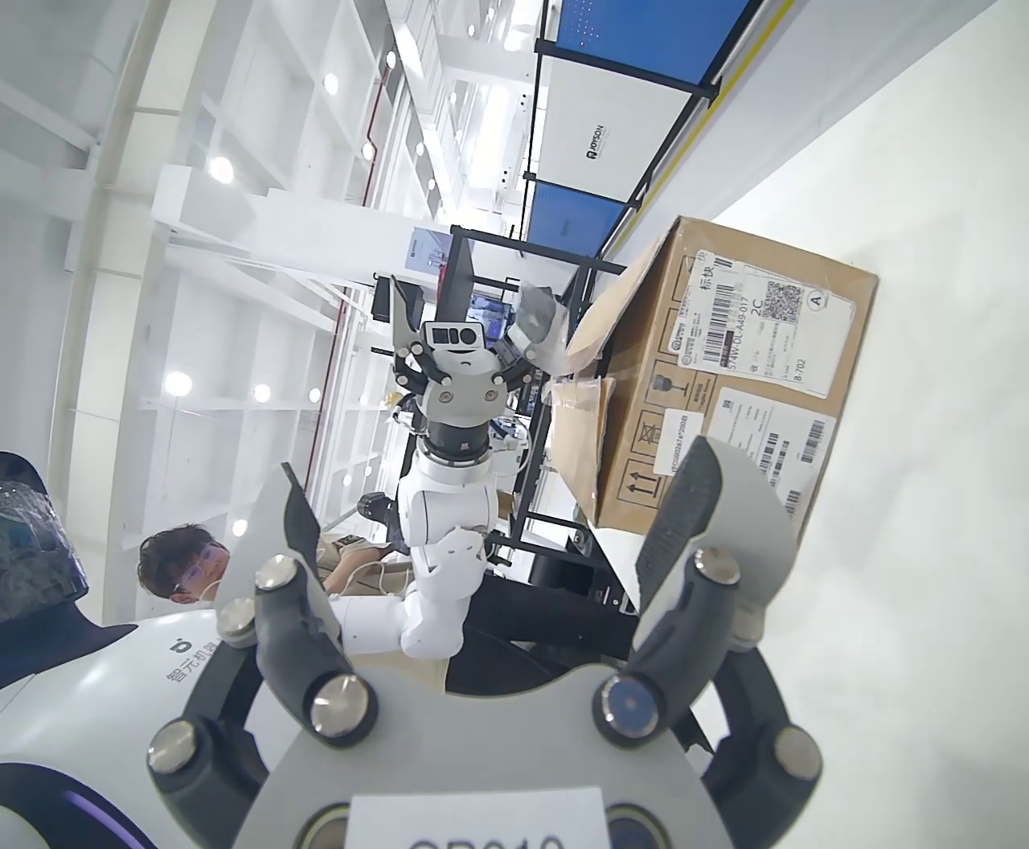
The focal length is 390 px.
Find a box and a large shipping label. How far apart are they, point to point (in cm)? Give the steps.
Box: at (629, 420), depth ≈ 30.1 cm
Large shipping label: at (762, 321), depth ≈ 29.1 cm
Difference in the image plane ≈ 12.6 cm
Depth difference = 30.1 - 29.1 = 1.0 cm
Straight-line distance = √(difference in the image plane² + depth difference²) = √(12.6² + 1.0²) = 12.6 cm
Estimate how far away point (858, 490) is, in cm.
25.5
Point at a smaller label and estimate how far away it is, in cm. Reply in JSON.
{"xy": [762, 432], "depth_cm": 29.8}
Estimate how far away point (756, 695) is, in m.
0.069
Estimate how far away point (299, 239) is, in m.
3.918
